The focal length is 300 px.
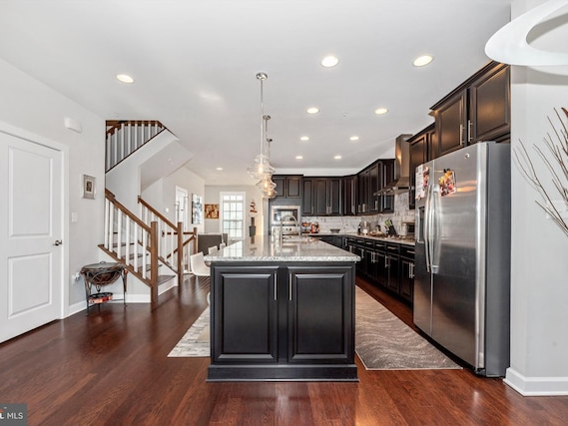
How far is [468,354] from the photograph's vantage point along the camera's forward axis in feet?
7.77

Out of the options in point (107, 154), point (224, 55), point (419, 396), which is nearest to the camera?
point (419, 396)

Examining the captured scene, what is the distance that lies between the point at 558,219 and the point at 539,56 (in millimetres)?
1182

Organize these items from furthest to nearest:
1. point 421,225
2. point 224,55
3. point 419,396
1. point 421,225
2. point 224,55
3. point 419,396

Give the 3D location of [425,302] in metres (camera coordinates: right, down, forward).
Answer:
(1.40, 0.89, 2.99)

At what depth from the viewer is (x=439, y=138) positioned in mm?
3307

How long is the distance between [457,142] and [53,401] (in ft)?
12.8

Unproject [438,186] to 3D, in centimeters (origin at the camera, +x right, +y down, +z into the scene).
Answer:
(142, -25, 279)

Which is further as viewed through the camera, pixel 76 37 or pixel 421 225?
pixel 421 225

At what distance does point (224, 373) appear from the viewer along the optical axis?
7.22 feet

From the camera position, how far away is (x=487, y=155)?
2.30 m

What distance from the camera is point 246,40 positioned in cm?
239

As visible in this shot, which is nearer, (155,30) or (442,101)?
(155,30)

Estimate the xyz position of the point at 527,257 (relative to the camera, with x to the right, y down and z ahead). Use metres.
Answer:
(1.67, 0.31, 2.09)

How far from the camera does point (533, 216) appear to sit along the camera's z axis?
2092mm

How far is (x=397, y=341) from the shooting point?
294 centimetres

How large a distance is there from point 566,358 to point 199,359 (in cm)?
270

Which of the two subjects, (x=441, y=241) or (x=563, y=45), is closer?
(x=563, y=45)

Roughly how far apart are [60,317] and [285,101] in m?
3.73

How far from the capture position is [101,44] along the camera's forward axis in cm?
244

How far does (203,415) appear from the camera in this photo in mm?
1798

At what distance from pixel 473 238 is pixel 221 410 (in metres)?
2.18

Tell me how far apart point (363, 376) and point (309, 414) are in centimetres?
65
